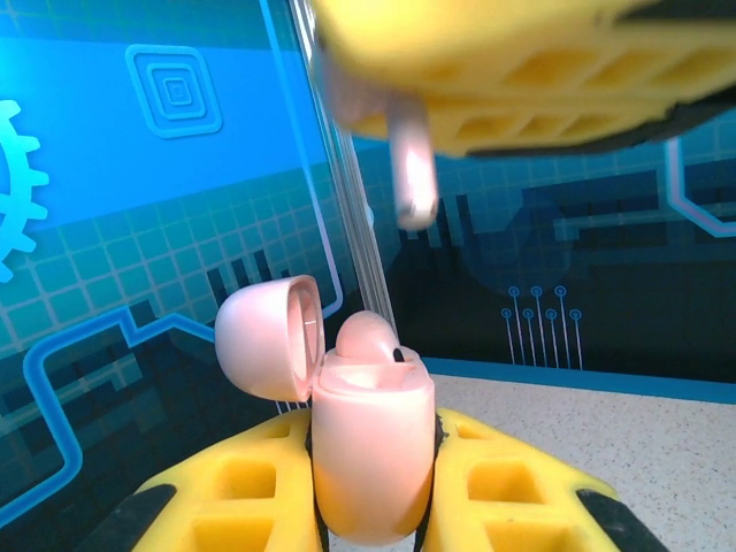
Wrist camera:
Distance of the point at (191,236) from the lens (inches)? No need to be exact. 24 in
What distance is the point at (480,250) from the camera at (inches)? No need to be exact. 29 in
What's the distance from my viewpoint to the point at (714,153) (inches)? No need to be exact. 21 in
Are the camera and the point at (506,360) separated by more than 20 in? yes
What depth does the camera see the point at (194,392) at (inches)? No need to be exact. 23 in
